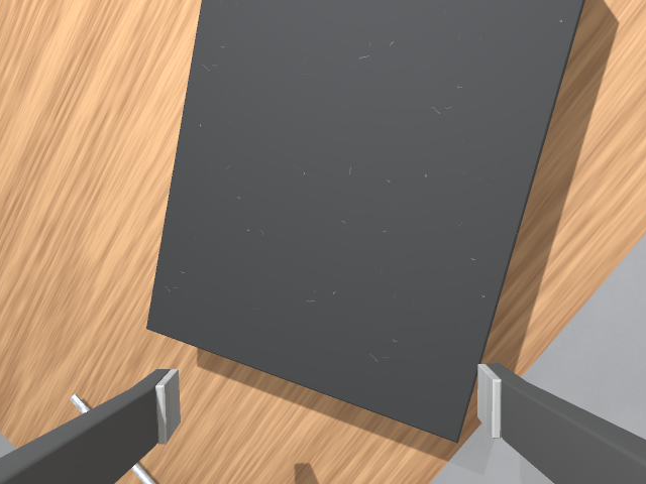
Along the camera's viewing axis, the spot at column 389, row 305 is 19cm out.
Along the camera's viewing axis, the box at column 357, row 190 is 19cm out.
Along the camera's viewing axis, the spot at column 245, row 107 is 20cm out.
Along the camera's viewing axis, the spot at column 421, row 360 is 19cm out.
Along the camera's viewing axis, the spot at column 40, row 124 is 29cm out.
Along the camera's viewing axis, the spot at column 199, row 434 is 27cm out.
